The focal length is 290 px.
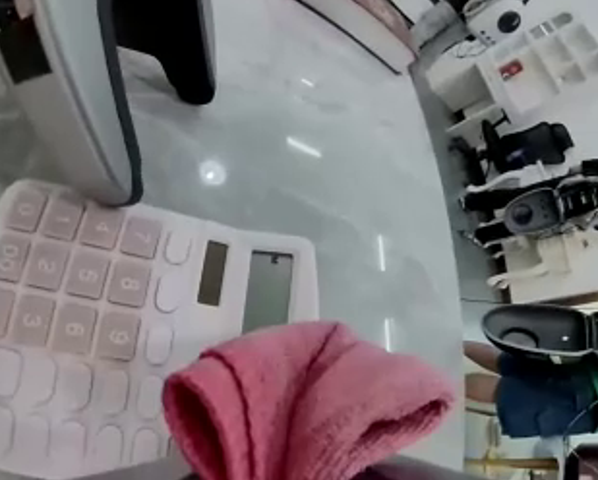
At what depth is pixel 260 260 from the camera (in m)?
0.14

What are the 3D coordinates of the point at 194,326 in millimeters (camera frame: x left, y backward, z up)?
(45, -115, -36)

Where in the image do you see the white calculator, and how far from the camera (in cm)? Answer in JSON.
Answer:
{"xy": [89, 322], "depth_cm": 9.5}

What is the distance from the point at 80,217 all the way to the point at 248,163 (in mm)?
116

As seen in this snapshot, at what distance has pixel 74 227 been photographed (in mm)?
105

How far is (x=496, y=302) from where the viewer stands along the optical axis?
8.209 ft

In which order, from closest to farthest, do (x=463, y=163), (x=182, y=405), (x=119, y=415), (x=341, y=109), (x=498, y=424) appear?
1. (x=182, y=405)
2. (x=119, y=415)
3. (x=341, y=109)
4. (x=498, y=424)
5. (x=463, y=163)

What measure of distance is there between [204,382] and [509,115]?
3.67 meters

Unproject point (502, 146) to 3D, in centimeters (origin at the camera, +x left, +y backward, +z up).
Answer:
(-209.6, -273.0, 104.9)

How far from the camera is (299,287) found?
135 mm

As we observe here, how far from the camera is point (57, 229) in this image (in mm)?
100

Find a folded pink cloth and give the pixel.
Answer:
(297, 413)

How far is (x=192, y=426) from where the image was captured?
0.06 m

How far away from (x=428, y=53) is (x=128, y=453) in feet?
14.36

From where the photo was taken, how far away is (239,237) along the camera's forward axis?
141mm

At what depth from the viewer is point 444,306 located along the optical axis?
310 mm

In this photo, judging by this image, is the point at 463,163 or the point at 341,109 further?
the point at 463,163

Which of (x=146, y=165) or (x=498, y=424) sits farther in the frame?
(x=498, y=424)

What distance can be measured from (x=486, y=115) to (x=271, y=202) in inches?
134.48
